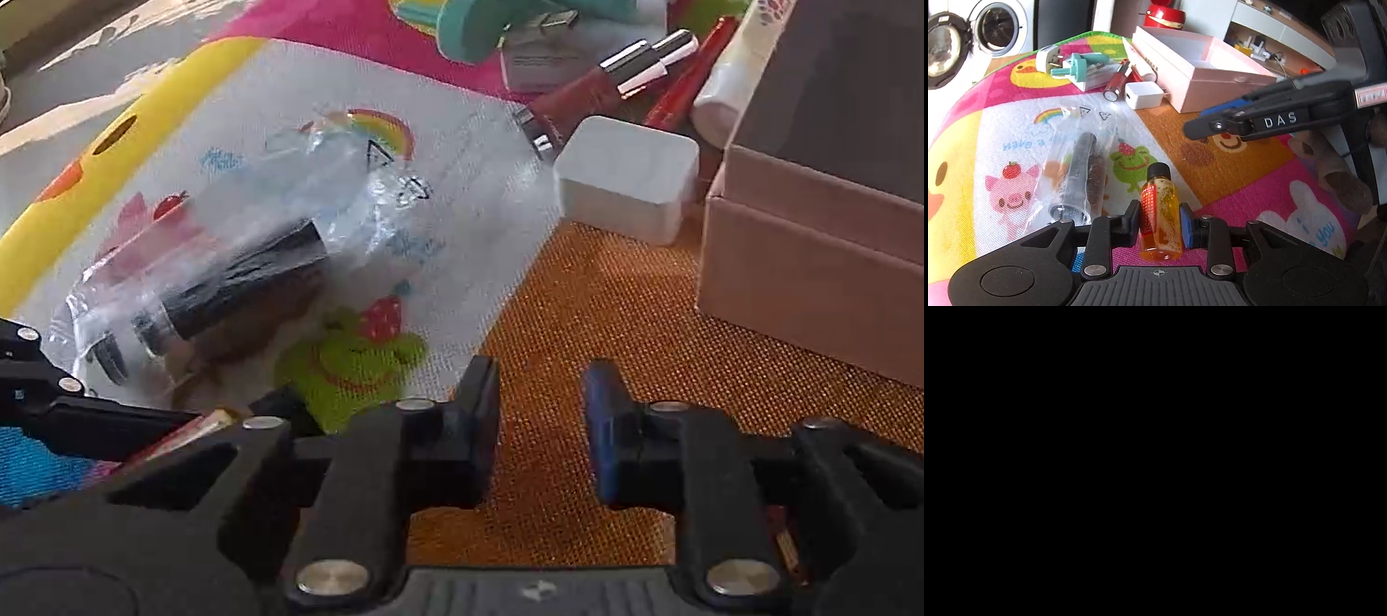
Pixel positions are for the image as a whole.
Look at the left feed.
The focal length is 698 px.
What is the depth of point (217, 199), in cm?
25.8
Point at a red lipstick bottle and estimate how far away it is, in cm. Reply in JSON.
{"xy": [605, 88], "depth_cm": 25.4}
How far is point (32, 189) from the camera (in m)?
1.174
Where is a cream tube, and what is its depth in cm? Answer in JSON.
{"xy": [755, 28], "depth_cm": 25.9}
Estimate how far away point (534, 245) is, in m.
0.235
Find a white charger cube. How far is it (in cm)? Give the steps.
Position in the image: (628, 177)
Endpoints: (611, 232), (639, 124)
Apparent span = sqrt((639 - 611)**2 + (232 - 124)**2) = 112 px
Real span ~ 3.8 cm
Distance from the camera = focal length * real span / apparent span = 698 * 3.8 / 112 = 23.7 cm
